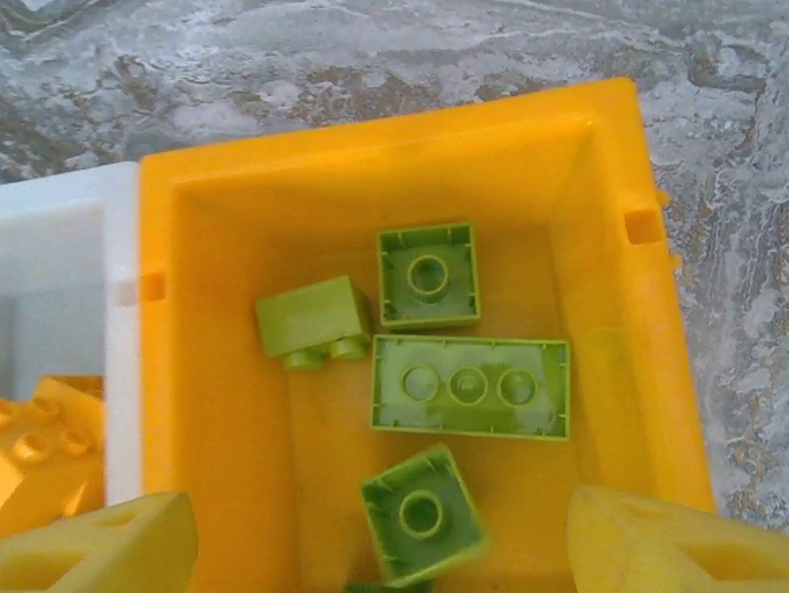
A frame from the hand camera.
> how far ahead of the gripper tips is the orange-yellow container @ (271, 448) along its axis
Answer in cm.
6.8 centimeters.
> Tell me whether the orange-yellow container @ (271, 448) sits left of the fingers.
Yes.
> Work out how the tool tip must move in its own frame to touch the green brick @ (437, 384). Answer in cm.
1.9 centimeters to the right, 2.2 centimeters down, 7.6 centimeters forward.
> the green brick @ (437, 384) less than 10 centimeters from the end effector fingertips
Yes.
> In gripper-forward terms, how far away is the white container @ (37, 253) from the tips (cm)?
9.2 centimeters.
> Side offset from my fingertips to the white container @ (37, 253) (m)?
0.109 meters to the left.
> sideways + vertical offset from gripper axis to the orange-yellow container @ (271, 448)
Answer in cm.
3.4 centimeters to the left, 4.1 centimeters down.
